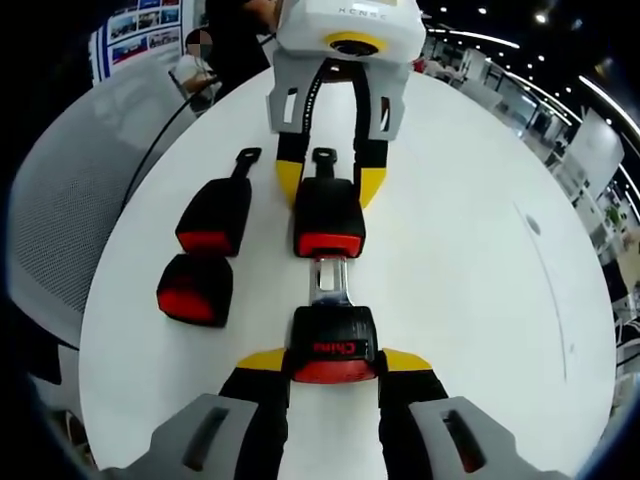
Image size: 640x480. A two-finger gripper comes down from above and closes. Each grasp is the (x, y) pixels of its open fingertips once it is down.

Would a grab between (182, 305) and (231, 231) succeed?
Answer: No

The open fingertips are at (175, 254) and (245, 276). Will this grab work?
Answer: Yes

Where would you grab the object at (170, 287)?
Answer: [[177, 243], [253, 245]]

